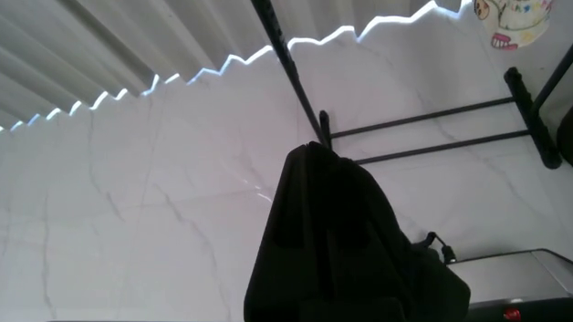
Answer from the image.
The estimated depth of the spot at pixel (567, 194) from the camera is 91 cm.
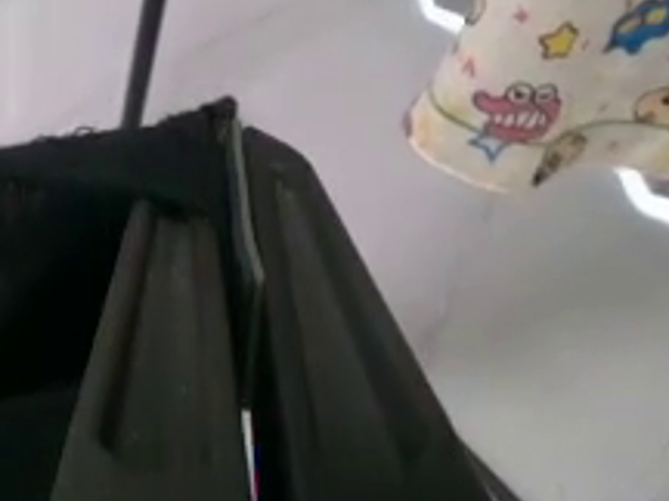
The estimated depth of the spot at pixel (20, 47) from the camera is 134 cm.
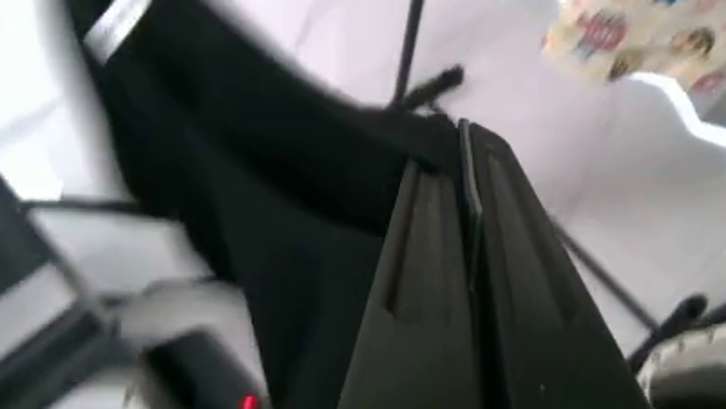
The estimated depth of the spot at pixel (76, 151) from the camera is 121 cm.
